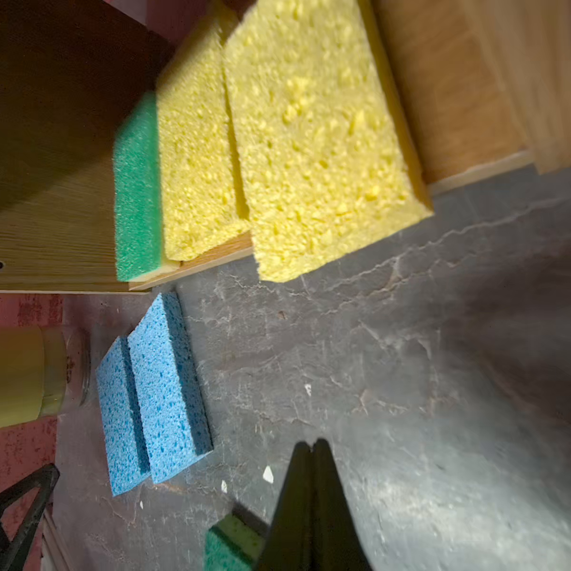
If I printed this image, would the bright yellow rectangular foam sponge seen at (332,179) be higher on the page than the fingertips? yes
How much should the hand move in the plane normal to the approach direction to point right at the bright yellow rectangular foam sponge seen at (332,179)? right: 1.2 cm / up: 6.5 cm
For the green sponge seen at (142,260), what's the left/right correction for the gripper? left: 10.7 cm
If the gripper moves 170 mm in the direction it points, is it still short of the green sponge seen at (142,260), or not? no
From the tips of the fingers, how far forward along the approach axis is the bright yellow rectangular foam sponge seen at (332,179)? 5.6 cm
